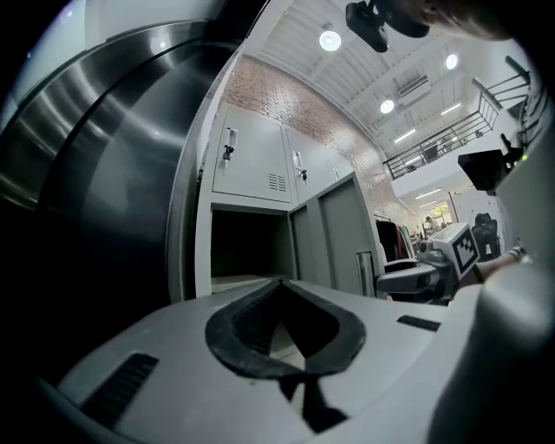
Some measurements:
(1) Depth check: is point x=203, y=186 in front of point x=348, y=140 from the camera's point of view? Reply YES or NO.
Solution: YES
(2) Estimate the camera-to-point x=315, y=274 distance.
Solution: Depth: 32 cm.
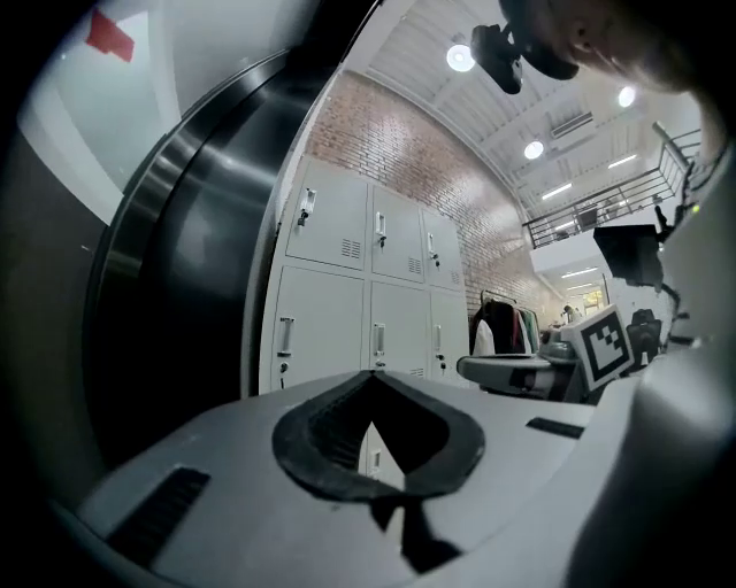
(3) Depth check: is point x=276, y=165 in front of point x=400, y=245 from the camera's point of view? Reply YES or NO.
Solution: YES
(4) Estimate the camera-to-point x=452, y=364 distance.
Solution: Depth: 72 cm.
